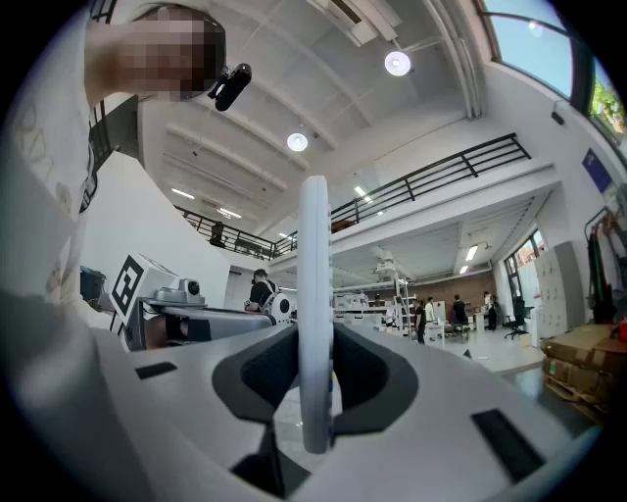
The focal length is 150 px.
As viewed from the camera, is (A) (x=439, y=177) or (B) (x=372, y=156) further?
(B) (x=372, y=156)

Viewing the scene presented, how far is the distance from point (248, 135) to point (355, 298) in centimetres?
556.3

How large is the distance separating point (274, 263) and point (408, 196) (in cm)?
437.2

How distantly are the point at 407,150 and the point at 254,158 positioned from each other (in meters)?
4.85

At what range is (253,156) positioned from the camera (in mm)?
4459

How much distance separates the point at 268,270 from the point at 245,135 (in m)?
4.68

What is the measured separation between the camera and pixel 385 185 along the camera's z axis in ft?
10.26

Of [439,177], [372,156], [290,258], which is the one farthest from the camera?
[290,258]

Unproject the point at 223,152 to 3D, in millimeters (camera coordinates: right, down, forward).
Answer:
(-3191, -3353, 3996)

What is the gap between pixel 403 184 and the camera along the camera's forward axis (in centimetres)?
283.3

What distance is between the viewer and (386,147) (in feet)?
10.74

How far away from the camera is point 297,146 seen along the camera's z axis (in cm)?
346.0

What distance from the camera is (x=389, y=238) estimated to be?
2.64m

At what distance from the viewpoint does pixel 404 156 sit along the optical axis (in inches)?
119.99

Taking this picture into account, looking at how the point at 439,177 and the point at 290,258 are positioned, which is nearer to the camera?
the point at 439,177

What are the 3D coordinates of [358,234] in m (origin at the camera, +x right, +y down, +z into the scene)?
(0.855, -0.335, 3.041)

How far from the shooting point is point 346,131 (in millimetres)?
3881

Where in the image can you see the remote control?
(313,295)
